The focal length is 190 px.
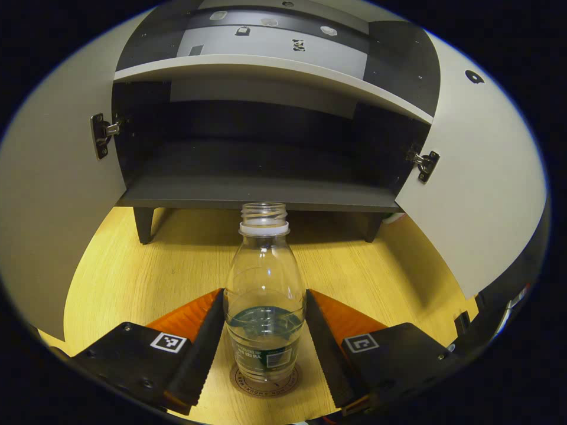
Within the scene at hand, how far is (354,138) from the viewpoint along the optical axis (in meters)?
0.42

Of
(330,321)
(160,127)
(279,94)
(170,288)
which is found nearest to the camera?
(330,321)

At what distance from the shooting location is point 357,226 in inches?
15.58

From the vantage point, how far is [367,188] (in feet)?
0.99

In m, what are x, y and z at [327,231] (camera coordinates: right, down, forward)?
(0.088, 0.043, 0.367)

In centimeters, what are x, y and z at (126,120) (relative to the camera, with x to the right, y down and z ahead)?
(-19.0, -13.3, 14.6)

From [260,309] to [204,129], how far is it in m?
0.43

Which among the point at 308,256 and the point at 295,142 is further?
the point at 295,142

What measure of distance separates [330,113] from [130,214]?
53.6 cm

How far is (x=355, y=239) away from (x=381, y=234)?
0.287 ft

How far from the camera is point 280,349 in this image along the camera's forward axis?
98mm

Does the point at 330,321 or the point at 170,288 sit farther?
the point at 170,288

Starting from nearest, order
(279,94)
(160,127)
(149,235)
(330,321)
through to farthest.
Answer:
(330,321) < (149,235) < (160,127) < (279,94)

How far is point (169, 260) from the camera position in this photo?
24.3 cm

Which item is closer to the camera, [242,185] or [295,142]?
[242,185]

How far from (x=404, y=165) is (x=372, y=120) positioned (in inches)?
6.34

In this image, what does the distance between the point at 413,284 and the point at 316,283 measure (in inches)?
8.57

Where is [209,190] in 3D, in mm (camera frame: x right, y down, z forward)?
(-90, -31, 216)

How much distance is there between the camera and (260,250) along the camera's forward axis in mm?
114

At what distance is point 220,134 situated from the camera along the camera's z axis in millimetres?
390

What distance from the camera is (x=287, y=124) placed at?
407 mm

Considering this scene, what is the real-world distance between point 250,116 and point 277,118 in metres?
0.07

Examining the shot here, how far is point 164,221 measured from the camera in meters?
0.30
